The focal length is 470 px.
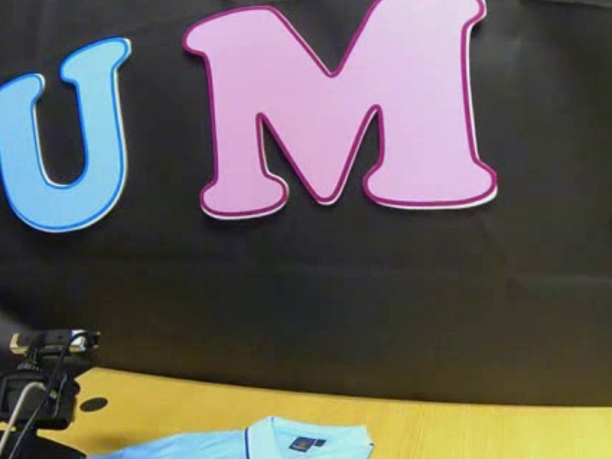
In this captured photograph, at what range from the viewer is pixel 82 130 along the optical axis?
1.983 ft

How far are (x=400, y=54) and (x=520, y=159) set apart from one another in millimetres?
185

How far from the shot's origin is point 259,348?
65.9 cm

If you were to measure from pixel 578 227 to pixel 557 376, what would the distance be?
230 mm

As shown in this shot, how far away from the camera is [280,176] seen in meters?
0.553

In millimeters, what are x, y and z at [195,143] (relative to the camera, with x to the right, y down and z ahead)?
(-140, -127, 572)

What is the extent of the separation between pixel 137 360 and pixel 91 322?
0.114 meters

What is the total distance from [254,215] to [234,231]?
40mm

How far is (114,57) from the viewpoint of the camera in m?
0.560

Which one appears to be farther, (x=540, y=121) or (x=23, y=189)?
(x=23, y=189)

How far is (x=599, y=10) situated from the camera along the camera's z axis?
38.8 cm

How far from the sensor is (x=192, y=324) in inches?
26.75

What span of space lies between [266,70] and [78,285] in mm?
499

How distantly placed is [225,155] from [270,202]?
88 millimetres

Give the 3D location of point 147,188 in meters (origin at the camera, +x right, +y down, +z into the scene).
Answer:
(-0.216, -0.071, 0.612)

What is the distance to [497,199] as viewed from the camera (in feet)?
1.594

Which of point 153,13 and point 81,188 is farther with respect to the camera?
point 81,188

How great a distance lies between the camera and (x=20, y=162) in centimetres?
65.4

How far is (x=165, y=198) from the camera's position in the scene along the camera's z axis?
0.609m

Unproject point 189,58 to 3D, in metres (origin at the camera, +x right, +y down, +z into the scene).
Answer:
(-0.149, -0.249, 0.539)

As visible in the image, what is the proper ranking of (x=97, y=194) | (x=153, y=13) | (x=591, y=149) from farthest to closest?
(x=97, y=194)
(x=153, y=13)
(x=591, y=149)

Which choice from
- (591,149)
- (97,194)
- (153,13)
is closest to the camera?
(591,149)

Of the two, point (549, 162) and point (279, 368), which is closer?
point (549, 162)
